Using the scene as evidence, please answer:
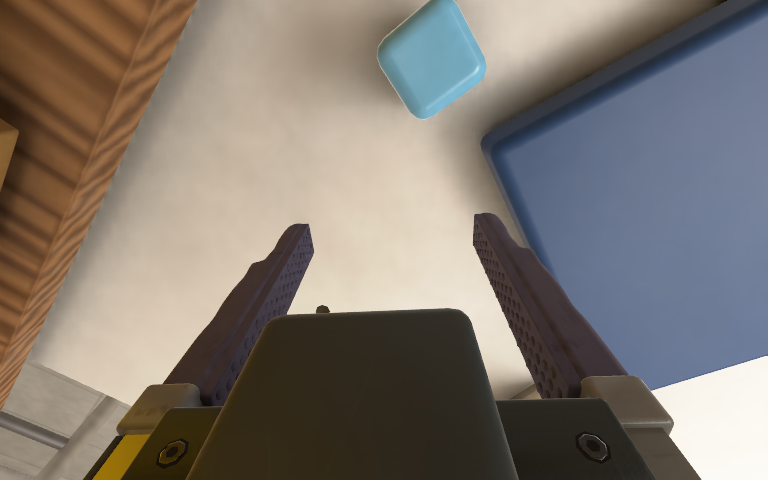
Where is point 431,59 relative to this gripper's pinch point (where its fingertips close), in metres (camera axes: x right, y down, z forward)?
(0.022, -0.093, 0.010)

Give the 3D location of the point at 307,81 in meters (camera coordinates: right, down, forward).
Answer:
(-0.061, -0.126, 0.267)

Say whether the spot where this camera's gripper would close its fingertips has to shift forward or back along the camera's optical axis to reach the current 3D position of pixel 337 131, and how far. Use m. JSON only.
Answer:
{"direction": "forward", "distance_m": 0.115}

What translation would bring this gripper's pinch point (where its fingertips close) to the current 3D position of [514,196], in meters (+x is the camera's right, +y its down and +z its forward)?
(0.096, -0.030, 0.087)

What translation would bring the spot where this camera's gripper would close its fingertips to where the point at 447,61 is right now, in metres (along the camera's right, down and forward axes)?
(0.030, -0.092, 0.010)

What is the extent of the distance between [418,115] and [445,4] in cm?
5.4

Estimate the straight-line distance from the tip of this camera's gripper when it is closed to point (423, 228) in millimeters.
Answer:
158

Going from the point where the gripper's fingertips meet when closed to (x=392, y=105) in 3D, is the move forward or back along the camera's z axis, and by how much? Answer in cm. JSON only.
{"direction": "forward", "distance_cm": 10.4}

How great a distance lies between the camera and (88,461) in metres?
2.151

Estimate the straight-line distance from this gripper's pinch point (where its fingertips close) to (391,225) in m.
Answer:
0.154

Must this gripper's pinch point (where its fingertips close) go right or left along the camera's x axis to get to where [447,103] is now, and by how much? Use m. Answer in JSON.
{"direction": "right", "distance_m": 0.033}

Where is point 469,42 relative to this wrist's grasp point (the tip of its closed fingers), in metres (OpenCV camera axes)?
(0.041, -0.100, 0.007)

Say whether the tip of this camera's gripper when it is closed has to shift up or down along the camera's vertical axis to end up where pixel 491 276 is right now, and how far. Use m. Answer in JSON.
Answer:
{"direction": "down", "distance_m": 0.018}

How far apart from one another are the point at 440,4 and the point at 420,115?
53 millimetres

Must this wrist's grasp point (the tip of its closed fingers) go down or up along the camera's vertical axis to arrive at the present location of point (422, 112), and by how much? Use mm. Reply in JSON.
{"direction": "up", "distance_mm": 70}

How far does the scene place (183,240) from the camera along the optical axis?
1.104 ft

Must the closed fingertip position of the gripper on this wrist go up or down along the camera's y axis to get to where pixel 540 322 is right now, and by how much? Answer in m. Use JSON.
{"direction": "down", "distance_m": 0.026}

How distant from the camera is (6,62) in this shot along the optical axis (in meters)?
0.198

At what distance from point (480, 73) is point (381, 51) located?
0.055 meters

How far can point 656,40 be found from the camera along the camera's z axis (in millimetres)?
237
